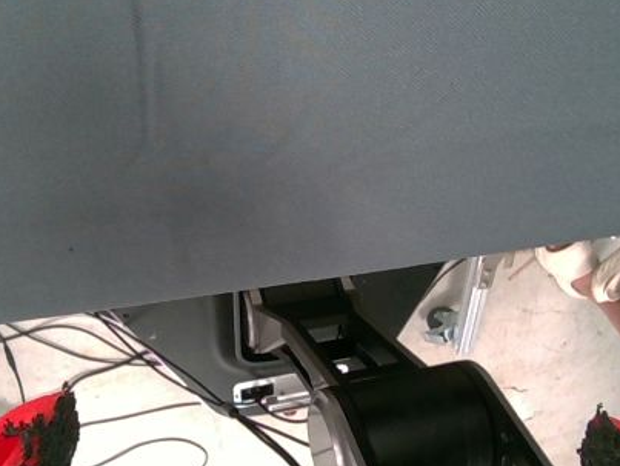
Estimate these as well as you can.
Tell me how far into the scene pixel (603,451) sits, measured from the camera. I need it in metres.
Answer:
0.092 m
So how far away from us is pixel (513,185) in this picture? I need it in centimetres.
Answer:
28.4 cm
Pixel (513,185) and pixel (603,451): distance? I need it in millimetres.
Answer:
205 mm
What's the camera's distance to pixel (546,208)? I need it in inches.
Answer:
11.7 in
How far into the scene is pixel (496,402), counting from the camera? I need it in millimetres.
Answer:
576 mm
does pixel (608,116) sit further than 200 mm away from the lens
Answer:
yep
